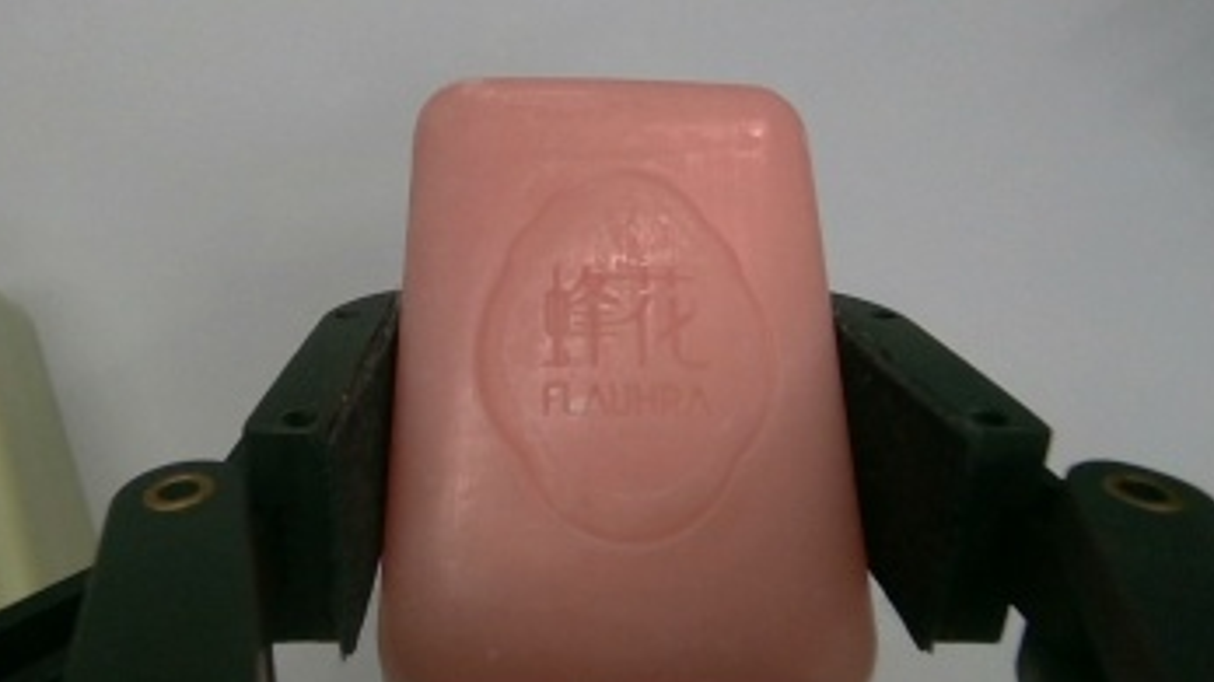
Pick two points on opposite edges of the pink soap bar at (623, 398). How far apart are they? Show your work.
Actual size ~ 4.5 cm
Endpoints: (397, 398), (837, 398)
Size in the image = 837 - 397 = 440 px
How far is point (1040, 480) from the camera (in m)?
0.066
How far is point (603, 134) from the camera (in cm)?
8.2
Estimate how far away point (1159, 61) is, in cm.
26.4
